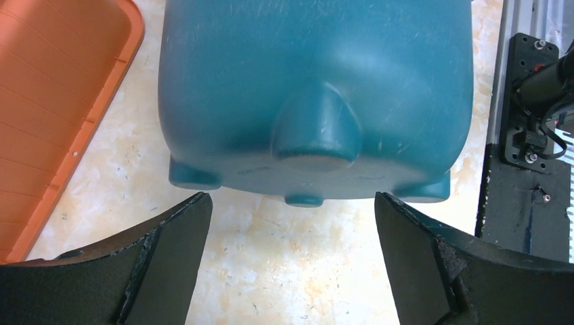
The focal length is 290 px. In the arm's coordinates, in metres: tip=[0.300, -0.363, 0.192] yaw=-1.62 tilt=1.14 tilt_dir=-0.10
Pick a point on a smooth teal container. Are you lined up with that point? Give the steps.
Smooth teal container: at (315, 88)
Spot straight below the gripper: (273, 222)
Error right in the picture ≈ 0.003 m
Error up in the picture ≈ 0.036 m
Picture right, in the arm's axes = (cos(yaw), sin(yaw)) = (cos(-1.62), sin(-1.62)) = (-0.049, -0.999)
Picture up, in the arm's axes = (-sin(yaw), cos(yaw)) = (0.999, -0.049)
Move = error right * picture right + error up * picture up = 0.003 * (-0.049, -0.999) + 0.036 * (0.999, -0.049) = (0.036, -0.005) m
New position = tip + move = (0.300, -0.363) + (0.036, -0.005) = (0.336, -0.368) m
Distance to move = sqrt(0.036^2 + (-0.005)^2) = 0.036 m
Lined up (within 0.02 m)? 0.036 >= 0.02, so no
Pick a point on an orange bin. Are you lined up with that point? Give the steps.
Orange bin: at (70, 40)
Spot straight below the gripper: (273, 222)
Error right in the picture ≈ -0.194 m
Error up in the picture ≈ 0.156 m
Picture right, in the arm's axes = (cos(yaw), sin(yaw)) = (cos(-1.62), sin(-1.62)) = (-0.049, -0.999)
Picture up, in the arm's axes = (-sin(yaw), cos(yaw)) = (0.999, -0.049)
Move = error right * picture right + error up * picture up = -0.194 * (-0.049, -0.999) + 0.156 * (0.999, -0.049) = (0.165, 0.186) m
New position = tip + move = (0.300, -0.363) + (0.165, 0.186) = (0.465, -0.177) m
Distance to move = sqrt(0.165^2 + 0.186^2) = 0.249 m
Lined up (within 0.02 m)? 0.249 >= 0.02, so no
